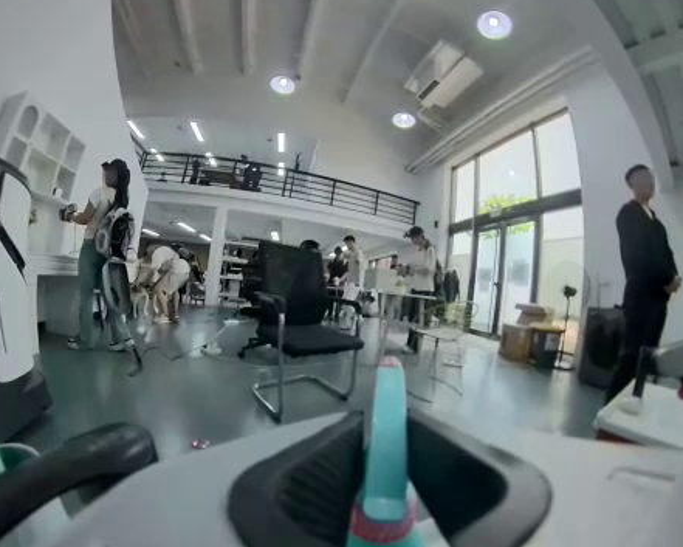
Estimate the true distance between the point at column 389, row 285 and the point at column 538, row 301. 2.74 m
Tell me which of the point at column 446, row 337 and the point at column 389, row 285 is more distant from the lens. the point at column 389, row 285
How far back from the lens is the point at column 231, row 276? 5.22 m
